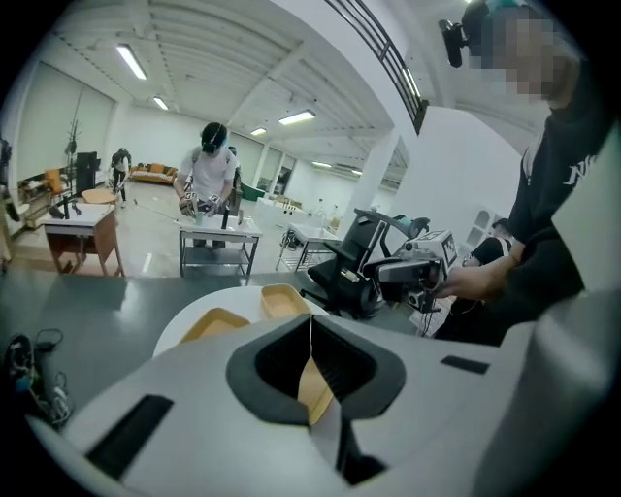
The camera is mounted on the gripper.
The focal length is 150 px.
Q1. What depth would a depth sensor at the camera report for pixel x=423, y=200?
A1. Around 1.91 metres

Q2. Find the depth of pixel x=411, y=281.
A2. Around 0.21 metres

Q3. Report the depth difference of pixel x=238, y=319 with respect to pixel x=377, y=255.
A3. Around -1.04 metres

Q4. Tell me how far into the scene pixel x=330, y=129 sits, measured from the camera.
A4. Around 2.80 metres

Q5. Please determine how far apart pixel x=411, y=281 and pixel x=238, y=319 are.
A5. Around 0.35 metres

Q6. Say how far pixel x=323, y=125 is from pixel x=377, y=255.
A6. Around 3.13 metres

